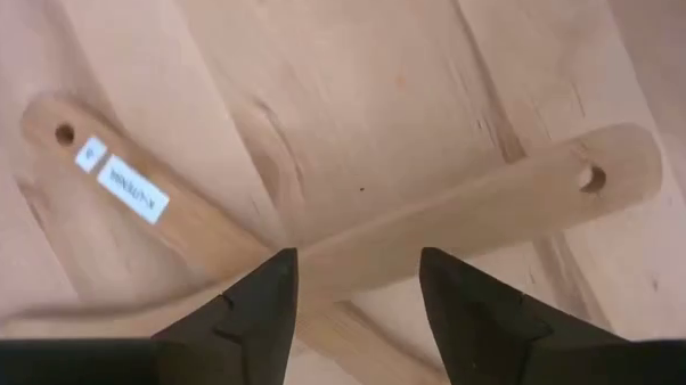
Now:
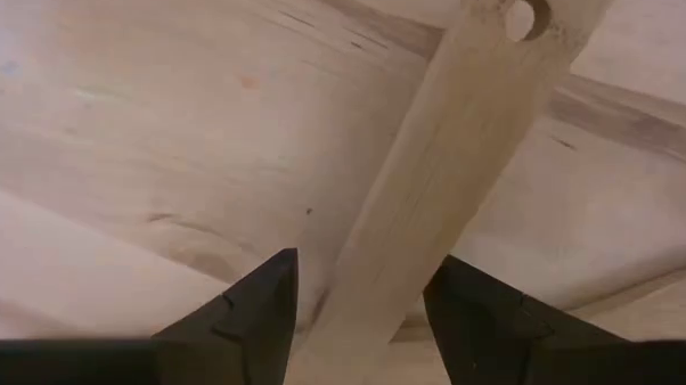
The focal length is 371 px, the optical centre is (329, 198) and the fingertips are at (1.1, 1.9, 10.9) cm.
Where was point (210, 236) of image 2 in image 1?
[282, 147]
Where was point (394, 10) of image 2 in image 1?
[515, 126]
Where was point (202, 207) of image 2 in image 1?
[296, 125]
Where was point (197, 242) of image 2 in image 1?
[269, 142]
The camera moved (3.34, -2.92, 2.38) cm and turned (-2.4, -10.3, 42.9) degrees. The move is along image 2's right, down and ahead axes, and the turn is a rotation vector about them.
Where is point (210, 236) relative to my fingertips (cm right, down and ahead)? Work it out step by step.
Match in image 1: (282, 147)
Lens distortion: small
Corrected for the turn = (282, 147) rotated by (2.4, 10.3, -42.9) degrees = (315, 155)
Shift in x = 315 - 210 = 105 px
Pixels from centre = 315 - 329 = -14 px
Depth = (focal length * move right - pixels from centre * move ahead) / shift = (371 * 3.34 - (-14) * 2.38) / 105 = (1239.14 - (-33.32)) / 105 = 1272.46 / 105 = 12.1 cm
Right of the camera = (x - centre x) * depth / focal length = (210 - 329) * 12.1 / 371 = -3.9 cm
Down from the camera = (y - centre y) * depth / focal length = (236 - 198) * 12.1 / 371 = 1.2 cm
Offset = (right, down, depth) - fingertips = (-3.9, 1.2, 12.1) - (1.1, 1.9, 10.9) = (-5.0, -0.7, 1.2) cm
Between the fingers? maybe
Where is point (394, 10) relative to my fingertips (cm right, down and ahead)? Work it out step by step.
Match in image 1: (515, 126)
Lens distortion: small
Corrected for the turn = (515, 126) rotated by (2.4, 10.3, -42.9) degrees = (484, -42)
Shift in x = 484 - 394 = 90 px
Pixels from centre = 484 - 329 = 155 px
Depth = (focal length * move right - pixels from centre * move ahead) / shift = (371 * 3.34 - 155 * 2.38) / 90 = (1239.14 - 368.9) / 90 = 870.24 / 90 = 9.7 cm
Right of the camera = (x - centre x) * depth / focal length = (394 - 329) * 9.7 / 371 = 1.7 cm
Down from the camera = (y - centre y) * depth / focal length = (10 - 198) * 9.7 / 371 = -4.9 cm
Offset = (right, down, depth) - fingertips = (1.7, -4.9, 9.7) - (1.1, 1.9, 10.9) = (0.6, -6.8, -1.2) cm
Between the fingers? no
